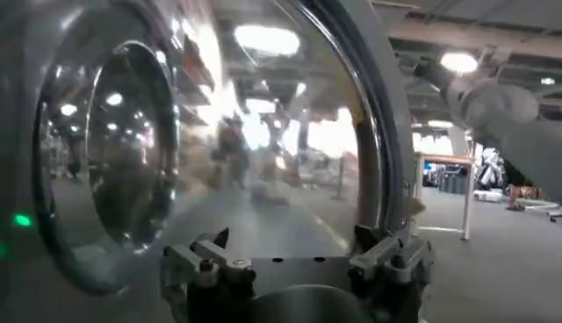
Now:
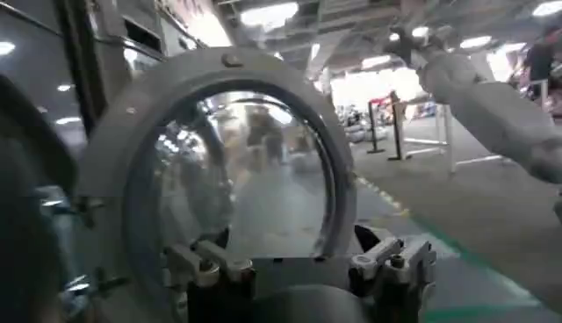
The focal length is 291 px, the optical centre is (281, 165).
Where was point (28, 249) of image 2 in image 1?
out of view
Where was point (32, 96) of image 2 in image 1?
out of view
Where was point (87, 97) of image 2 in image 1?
out of view
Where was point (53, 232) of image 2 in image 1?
out of view
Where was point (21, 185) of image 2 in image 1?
out of view
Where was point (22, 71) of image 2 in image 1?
out of view
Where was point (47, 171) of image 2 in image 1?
out of view
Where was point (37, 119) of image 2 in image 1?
out of view
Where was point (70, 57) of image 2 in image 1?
out of view
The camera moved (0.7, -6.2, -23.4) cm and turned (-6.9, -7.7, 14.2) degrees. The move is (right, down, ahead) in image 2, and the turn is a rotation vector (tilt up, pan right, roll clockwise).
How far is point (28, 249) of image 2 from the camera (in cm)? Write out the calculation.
Same point in image 1: out of view, so can't triangulate
Depth: about 33.6 cm
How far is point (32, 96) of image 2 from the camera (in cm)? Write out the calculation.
Same point in image 1: out of view, so can't triangulate
Depth: about 35.0 cm
